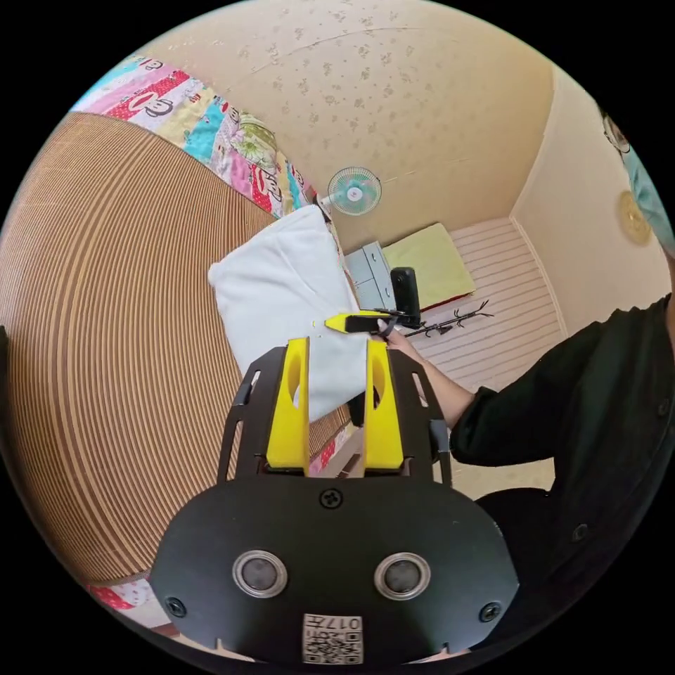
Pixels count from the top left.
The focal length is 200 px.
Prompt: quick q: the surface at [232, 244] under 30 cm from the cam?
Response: Nope

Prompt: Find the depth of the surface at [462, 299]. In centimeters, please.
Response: Approx. 242.6 cm

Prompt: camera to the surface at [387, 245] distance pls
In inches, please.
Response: Approx. 100.4 in

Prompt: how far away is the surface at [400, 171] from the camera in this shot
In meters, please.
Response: Approx. 1.374 m

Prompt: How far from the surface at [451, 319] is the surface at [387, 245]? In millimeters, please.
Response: Approx. 1352 mm

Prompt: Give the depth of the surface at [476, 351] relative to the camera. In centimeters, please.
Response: Approx. 236.9 cm

